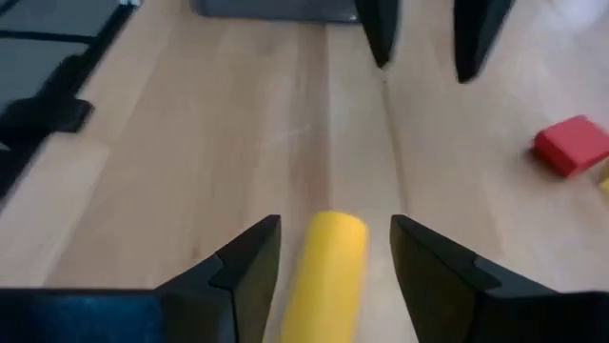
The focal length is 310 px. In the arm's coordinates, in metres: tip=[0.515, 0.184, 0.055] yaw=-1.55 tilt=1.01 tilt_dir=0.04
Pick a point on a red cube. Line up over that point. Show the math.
Red cube: at (572, 143)
Spot straight below the gripper: (332, 254)
Gap right in the image ≈ 0.148 m
Gap up in the image ≈ 0.074 m
Image right, in the arm's axes = (cos(yaw), sin(yaw)) = (cos(-1.55), sin(-1.55)) = (0.021, -1.000)
Image up, in the arm's axes = (-sin(yaw), cos(yaw)) = (1.000, 0.021)
Move = gap right · image right + gap up · image up = 0.148 · (0.021, -1.000) + 0.074 · (1.000, 0.021) = (0.077, -0.146) m
New position = tip + move = (0.515, 0.184) + (0.077, -0.146) = (0.592, 0.038) m
Distance to move = √(0.077² + (-0.146)²) = 0.165 m
Lined up before the move (within 0.02 m)? 0.165 ≥ 0.02, so no
